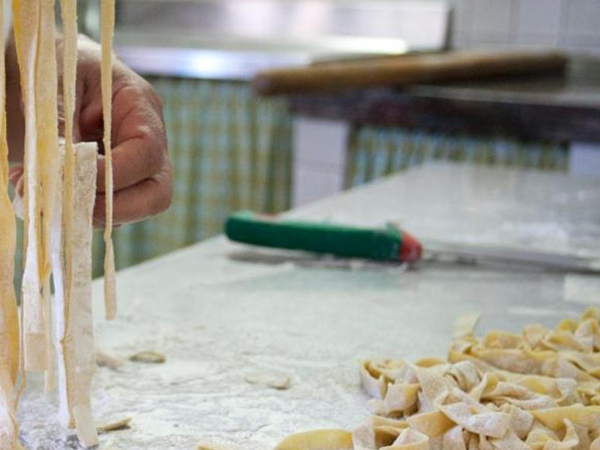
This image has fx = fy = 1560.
Query: From this photo, how wide is the wooden rolling pin? No need to be exact.
Result: 5 cm.
Query: Tell me the distance between the camera and the wooden rolling pin. No need to be exact.
Result: 298 cm.
